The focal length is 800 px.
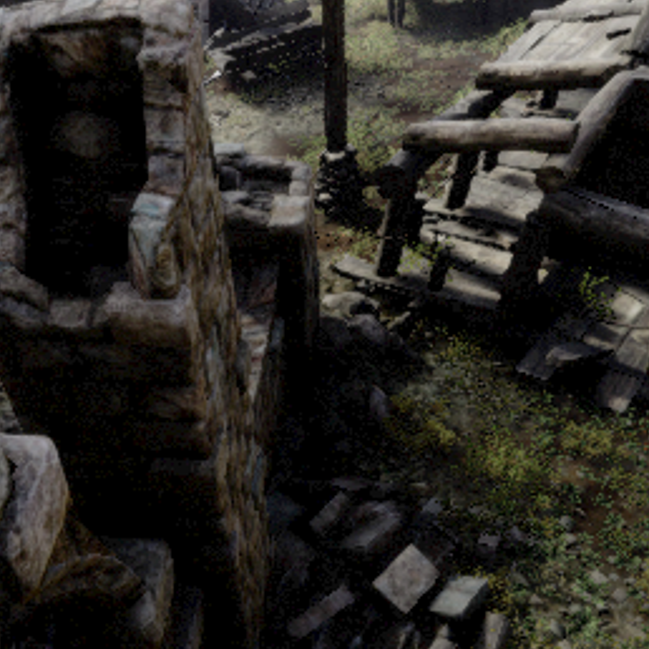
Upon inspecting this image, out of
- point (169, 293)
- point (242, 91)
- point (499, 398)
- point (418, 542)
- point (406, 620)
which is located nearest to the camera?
point (169, 293)

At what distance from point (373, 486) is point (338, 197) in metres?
7.50

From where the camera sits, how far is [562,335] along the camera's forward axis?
500 inches

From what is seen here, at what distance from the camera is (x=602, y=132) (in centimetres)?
1195

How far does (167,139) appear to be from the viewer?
4510mm

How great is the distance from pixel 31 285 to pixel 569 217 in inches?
337

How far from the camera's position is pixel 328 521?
909 cm

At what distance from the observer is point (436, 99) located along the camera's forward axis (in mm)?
19762

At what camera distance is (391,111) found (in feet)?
64.5

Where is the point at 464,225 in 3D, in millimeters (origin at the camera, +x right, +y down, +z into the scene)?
(2496, -1760, 15623)

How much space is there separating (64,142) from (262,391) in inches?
183

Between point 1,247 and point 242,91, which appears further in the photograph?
point 242,91

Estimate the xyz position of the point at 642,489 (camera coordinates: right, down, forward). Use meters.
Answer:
(3.85, 2.08, 10.26)

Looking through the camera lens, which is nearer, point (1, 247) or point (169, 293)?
point (169, 293)

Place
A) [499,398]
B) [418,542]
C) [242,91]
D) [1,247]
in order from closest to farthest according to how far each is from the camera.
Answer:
1. [1,247]
2. [418,542]
3. [499,398]
4. [242,91]

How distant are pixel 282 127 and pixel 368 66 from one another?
3319mm

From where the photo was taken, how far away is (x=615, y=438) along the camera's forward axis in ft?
36.5

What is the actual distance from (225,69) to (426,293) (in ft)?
33.1

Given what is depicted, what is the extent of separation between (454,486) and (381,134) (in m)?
10.6

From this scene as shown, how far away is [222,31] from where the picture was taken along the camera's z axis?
72.0 ft

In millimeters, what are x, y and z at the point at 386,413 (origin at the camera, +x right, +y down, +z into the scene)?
(819, 1307, 11473)

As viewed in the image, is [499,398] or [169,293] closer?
[169,293]

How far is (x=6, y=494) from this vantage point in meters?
2.89
